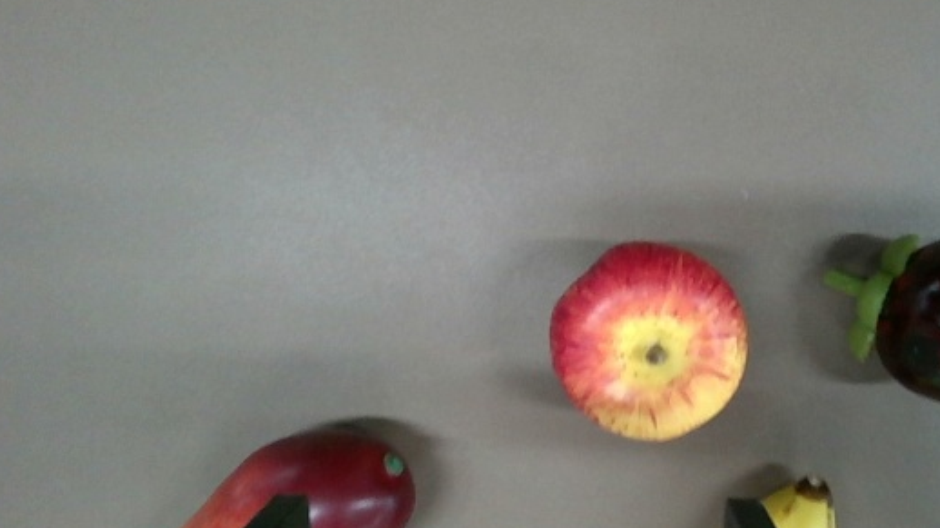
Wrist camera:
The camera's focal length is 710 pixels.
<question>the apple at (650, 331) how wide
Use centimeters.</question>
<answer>~6.7 centimeters</answer>
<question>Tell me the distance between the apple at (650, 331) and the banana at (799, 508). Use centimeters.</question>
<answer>~10.4 centimeters</answer>
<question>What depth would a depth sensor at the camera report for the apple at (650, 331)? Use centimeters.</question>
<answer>~24.5 centimeters</answer>
